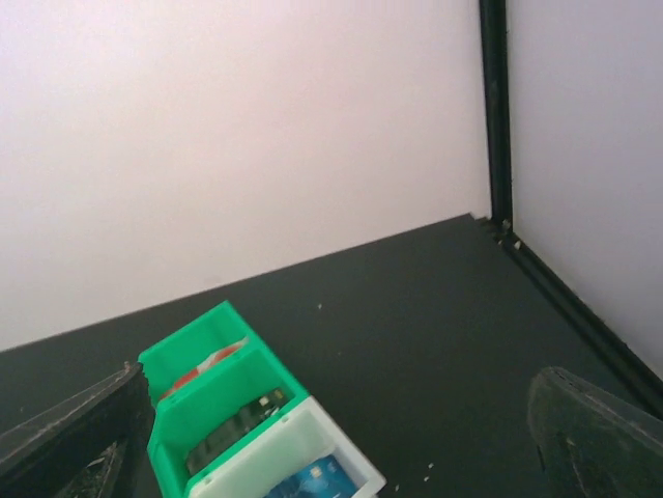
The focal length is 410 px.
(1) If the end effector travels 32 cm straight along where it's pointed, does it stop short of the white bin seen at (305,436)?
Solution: No.
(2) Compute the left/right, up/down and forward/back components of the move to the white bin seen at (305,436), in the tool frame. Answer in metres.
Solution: left by 0.030 / down by 0.287 / forward by 0.223
